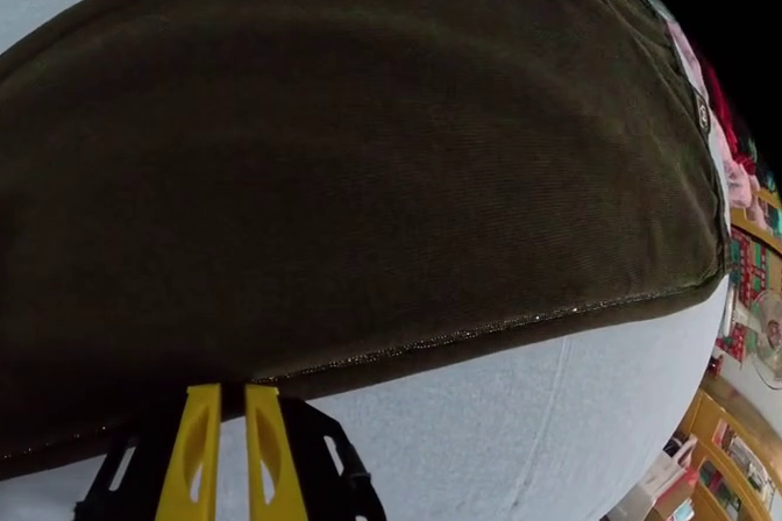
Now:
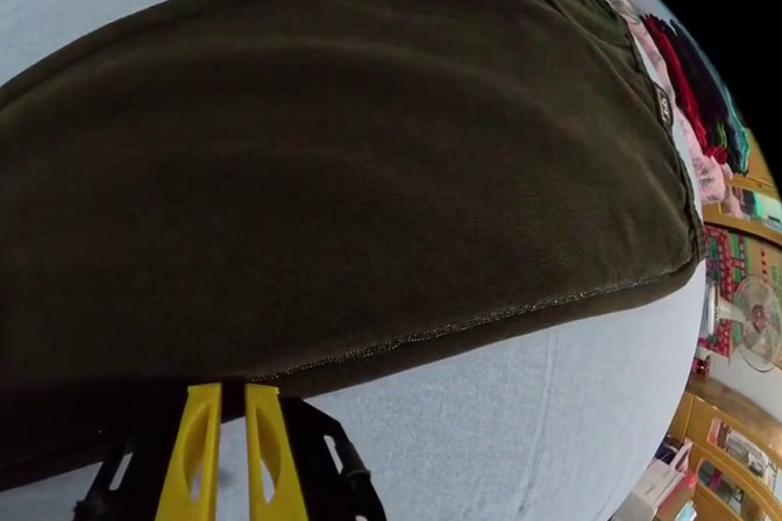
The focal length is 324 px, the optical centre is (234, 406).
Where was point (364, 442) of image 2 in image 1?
[362, 440]
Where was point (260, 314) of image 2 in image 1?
[261, 318]
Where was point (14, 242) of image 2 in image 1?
[6, 242]
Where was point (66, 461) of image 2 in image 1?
[73, 452]
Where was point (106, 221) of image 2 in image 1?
[99, 220]
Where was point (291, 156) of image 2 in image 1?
[299, 146]
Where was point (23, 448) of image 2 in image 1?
[32, 439]
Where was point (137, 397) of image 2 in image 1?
[139, 395]
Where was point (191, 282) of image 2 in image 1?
[190, 284]
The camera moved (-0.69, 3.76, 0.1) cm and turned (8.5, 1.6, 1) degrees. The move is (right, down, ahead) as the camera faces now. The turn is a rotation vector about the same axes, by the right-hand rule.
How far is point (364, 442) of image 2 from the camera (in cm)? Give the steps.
In image 1: (362, 440)
Lens distortion: small
Without the rotation = (362, 440) rotated by (-8.5, -1.6, -1) degrees = (356, 487)
Shift in y = 487 − 442 = 45 px
Pixels from centre = 487 − 406 = 81 px
Depth = (focal length × move down − pixels from centre × move ahead) / shift = (324 × 3.76 − 81 × 0.1) / 45 = (1218.24 − 8.1) / 45 = 1210.14 / 45 = 26.9 cm
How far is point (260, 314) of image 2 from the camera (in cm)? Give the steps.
In image 1: (261, 318)
Lens distortion: small
Without the rotation = (261, 318) rotated by (-8.5, -1.6, -1) degrees = (250, 368)
Shift in y = 368 − 314 = 54 px
Pixels from centre = 368 − 406 = -38 px
Depth = (focal length × move down − pixels from centre × move ahead) / shift = (324 × 3.76 − (-38) × 0.1) / 54 = (1218.24 − (-3.8)) / 54 = 1222.04 / 54 = 22.6 cm
